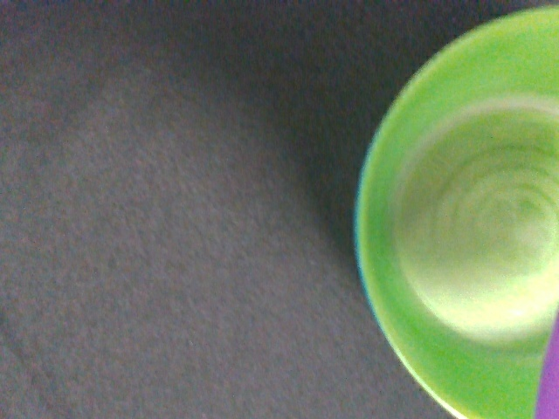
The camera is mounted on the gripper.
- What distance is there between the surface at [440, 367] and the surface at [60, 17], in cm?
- 18.5 cm.
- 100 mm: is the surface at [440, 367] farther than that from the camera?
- Yes.
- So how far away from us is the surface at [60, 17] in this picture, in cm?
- 20.5 cm.
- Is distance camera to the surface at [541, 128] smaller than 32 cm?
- Yes.
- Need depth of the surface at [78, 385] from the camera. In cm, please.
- 20.2 cm.
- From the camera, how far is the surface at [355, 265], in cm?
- 19.9 cm.
